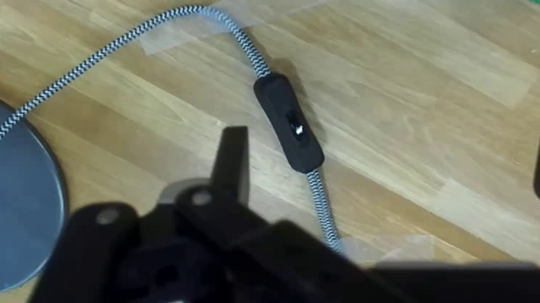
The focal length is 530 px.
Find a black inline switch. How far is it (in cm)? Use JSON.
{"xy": [275, 92], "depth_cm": 28.6}
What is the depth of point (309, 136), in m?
0.292
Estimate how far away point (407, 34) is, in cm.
28.8
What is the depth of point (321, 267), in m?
0.087
